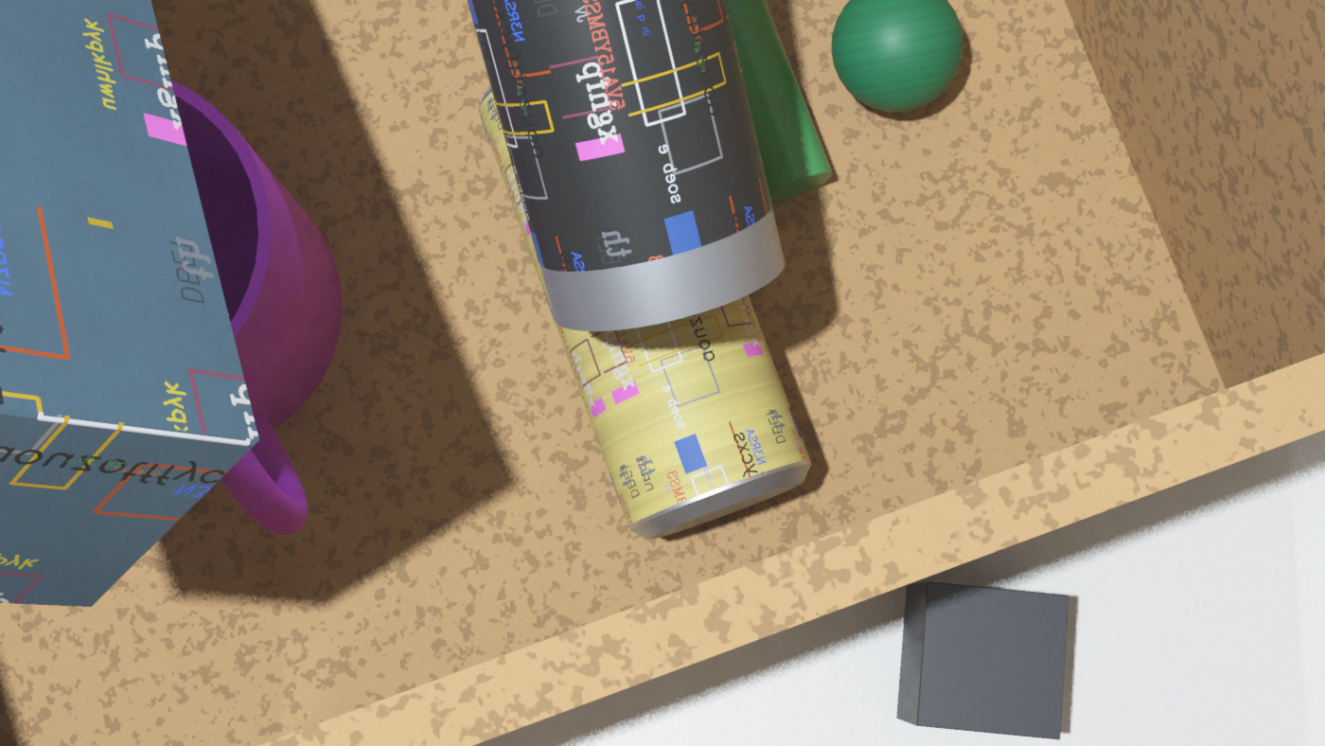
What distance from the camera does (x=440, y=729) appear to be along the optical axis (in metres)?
0.33

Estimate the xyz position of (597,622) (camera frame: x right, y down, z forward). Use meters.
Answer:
(-0.012, 0.048, 0.329)

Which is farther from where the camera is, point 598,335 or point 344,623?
point 344,623

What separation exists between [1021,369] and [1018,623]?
8.2 centimetres

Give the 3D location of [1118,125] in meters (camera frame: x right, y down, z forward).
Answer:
(0.136, -0.074, 0.515)

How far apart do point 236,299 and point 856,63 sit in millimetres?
192

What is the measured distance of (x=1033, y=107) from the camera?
1.697 ft

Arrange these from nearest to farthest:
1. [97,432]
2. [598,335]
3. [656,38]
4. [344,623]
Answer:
[97,432] < [656,38] < [598,335] < [344,623]

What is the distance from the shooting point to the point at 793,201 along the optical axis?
0.51m

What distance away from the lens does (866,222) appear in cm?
51.2

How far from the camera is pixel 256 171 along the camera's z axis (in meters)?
0.41

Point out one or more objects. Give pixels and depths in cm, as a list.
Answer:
- block (983, 659): 45.9 cm

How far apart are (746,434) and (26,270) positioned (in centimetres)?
20.1

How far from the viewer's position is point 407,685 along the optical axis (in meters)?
0.49

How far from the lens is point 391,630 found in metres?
0.49

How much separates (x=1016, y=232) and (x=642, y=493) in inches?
5.67

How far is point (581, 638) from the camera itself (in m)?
0.33

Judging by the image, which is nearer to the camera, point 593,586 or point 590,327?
point 590,327
